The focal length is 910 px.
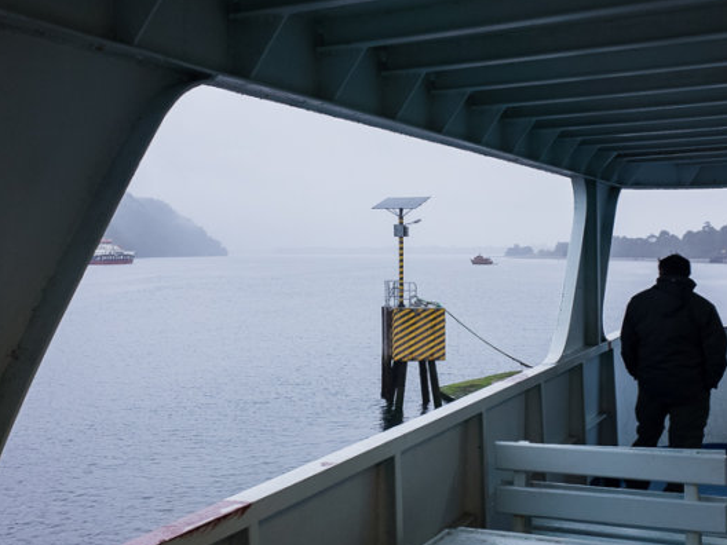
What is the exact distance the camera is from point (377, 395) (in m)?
38.6

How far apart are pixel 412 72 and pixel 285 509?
2003mm

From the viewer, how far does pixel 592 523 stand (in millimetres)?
4899

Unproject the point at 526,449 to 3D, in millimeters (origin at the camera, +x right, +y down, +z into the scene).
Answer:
(838, 906, 4710)

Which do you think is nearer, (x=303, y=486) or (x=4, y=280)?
(x=4, y=280)

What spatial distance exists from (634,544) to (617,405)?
190 inches

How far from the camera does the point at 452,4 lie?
11.1 feet

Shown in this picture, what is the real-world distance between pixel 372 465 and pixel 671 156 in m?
4.96

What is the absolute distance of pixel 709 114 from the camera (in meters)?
5.66

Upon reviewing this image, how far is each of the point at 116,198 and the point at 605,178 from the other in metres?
6.30

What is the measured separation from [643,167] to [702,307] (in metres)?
3.22

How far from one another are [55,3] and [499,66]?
2.59m

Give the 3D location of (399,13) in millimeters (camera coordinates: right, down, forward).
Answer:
(141, -1002, 3479)

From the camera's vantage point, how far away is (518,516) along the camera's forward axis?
15.1 feet

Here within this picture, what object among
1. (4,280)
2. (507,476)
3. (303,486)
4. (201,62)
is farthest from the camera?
(507,476)

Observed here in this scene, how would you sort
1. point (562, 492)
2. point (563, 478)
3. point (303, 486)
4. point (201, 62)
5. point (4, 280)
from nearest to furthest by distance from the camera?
point (4, 280) → point (201, 62) → point (303, 486) → point (562, 492) → point (563, 478)

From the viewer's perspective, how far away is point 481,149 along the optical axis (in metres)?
5.27

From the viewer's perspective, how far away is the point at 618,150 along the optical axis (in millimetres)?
7514

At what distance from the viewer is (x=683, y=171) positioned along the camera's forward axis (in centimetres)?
866

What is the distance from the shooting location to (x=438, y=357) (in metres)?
24.2

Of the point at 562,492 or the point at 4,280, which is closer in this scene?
the point at 4,280

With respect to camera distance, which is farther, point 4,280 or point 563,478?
point 563,478

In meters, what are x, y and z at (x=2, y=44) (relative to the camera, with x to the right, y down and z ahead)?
(-0.88, -0.55, 2.20)
